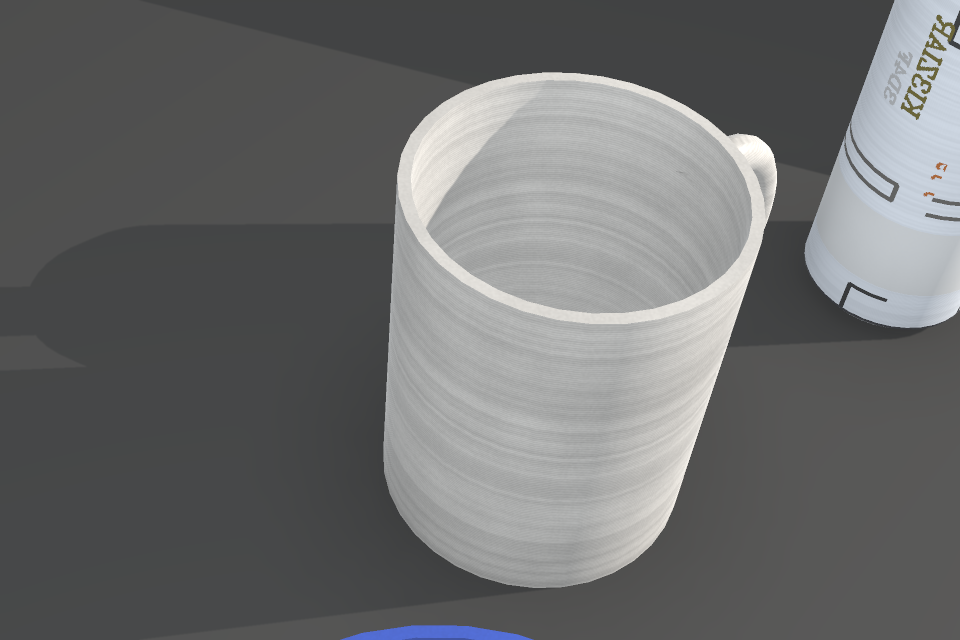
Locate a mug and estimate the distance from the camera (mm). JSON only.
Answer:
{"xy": [541, 391], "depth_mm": 293}

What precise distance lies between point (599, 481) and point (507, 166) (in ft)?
0.278

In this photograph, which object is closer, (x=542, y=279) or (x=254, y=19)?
(x=542, y=279)

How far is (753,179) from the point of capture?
0.310 metres

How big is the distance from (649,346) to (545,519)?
0.211 feet

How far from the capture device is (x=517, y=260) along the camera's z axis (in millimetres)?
374

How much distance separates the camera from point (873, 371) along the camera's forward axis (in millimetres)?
412

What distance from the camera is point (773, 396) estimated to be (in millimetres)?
402

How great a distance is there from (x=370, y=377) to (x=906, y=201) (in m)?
0.162

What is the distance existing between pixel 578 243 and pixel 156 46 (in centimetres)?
20.4

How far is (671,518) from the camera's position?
369 millimetres

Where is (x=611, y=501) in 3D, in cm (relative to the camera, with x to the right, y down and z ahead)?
(3.2, 4.4, 32.7)

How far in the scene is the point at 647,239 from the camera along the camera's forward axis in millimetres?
356

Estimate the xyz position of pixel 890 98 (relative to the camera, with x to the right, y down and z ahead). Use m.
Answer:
(0.113, -0.061, 0.373)

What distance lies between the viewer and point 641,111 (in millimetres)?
331

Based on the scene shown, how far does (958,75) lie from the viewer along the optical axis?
35.2 centimetres

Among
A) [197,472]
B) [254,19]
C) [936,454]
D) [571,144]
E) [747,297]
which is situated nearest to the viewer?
[571,144]

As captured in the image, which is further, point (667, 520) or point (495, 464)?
point (667, 520)
